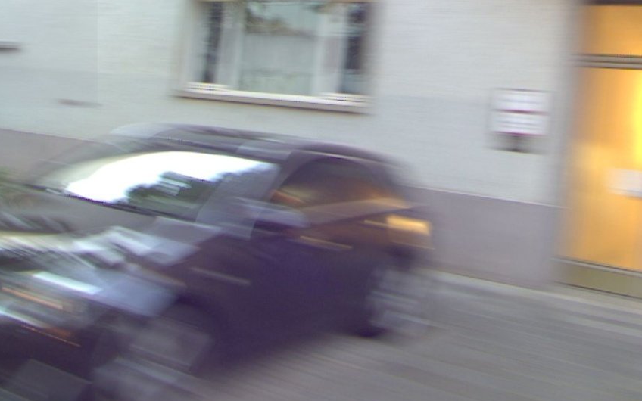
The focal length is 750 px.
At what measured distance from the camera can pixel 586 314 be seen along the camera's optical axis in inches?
279

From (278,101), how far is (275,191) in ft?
12.0

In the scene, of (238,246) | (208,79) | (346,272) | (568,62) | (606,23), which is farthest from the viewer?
(208,79)

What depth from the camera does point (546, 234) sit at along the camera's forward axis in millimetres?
7986

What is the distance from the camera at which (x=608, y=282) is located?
8035 mm

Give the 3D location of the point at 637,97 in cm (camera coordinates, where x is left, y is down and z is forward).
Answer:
(-335, -105, 788)

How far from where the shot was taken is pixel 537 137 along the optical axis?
8.08 meters

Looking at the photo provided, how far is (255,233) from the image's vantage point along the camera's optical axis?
4316mm

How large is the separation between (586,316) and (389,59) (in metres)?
3.69

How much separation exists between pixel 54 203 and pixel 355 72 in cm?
1183

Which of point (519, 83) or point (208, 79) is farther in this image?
point (208, 79)

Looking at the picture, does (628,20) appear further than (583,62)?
Yes

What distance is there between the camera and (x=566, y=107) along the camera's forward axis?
7956 millimetres

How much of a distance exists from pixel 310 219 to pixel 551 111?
4328mm

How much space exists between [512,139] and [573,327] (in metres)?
2.41

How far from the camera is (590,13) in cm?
810

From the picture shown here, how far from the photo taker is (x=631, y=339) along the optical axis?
6316 millimetres

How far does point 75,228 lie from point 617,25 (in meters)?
9.04

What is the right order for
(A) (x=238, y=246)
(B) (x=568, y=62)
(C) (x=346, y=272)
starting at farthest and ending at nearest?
(B) (x=568, y=62) → (C) (x=346, y=272) → (A) (x=238, y=246)

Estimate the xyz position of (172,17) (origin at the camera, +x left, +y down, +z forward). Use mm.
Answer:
(2160, -2572, 10740)

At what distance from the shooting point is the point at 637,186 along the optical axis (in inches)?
311

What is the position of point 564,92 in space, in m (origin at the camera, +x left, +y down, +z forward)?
(-2.58, -1.11, 7.90)

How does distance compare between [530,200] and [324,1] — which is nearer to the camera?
[530,200]
